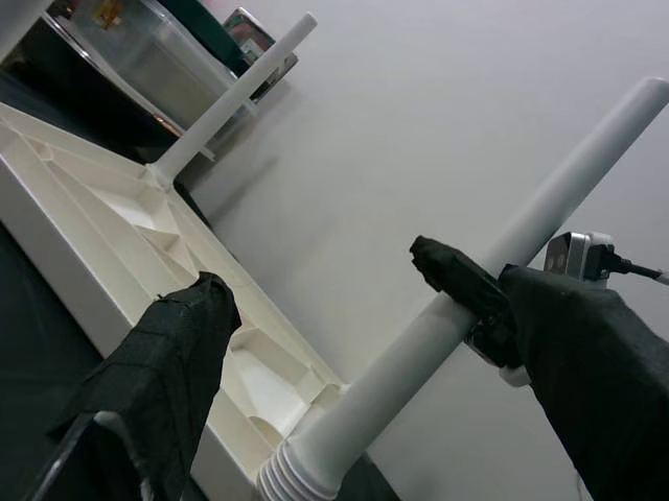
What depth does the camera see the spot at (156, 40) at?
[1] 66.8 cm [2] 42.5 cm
1
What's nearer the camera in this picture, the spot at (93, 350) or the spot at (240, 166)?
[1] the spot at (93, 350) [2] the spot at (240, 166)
1
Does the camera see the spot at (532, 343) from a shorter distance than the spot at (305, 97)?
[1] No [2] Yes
2
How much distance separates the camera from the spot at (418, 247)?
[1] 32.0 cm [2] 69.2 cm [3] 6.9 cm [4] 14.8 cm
1
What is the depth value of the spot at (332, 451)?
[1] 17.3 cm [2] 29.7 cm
2
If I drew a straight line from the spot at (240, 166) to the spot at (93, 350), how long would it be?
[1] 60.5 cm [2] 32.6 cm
1
